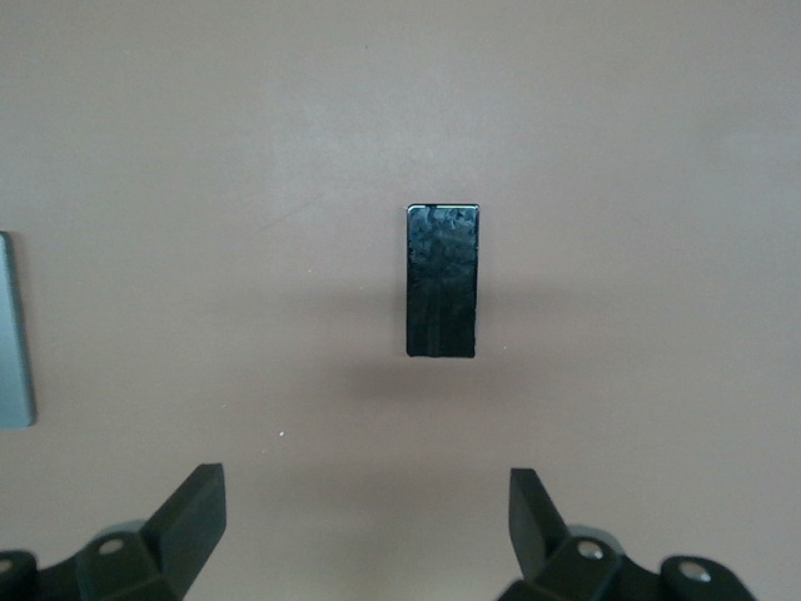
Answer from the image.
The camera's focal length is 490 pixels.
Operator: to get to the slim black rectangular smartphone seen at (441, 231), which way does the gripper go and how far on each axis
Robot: 5.1 cm to the right, 9.3 cm up and 33.0 cm forward.
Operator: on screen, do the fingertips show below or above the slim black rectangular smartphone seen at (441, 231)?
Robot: Below.
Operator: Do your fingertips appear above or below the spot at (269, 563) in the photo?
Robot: Above.
